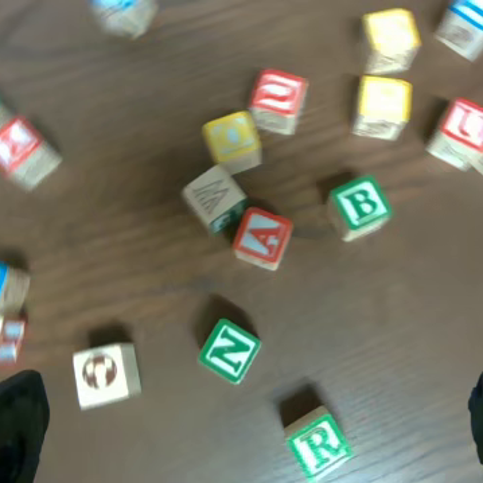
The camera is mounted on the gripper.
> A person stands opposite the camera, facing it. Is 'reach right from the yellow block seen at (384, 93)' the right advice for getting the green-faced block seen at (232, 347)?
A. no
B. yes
B
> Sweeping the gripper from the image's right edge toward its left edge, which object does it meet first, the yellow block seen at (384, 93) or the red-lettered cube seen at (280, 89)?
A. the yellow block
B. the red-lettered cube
A
